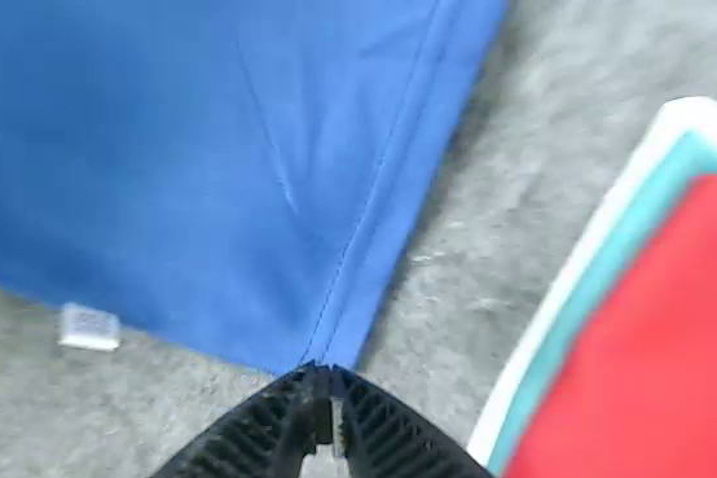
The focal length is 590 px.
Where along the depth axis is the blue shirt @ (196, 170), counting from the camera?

0.180 meters

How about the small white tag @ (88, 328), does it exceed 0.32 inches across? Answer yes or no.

Yes

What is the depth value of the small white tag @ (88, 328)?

0.191 meters

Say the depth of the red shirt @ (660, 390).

0.168 meters

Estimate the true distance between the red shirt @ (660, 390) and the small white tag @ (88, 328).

0.176 meters

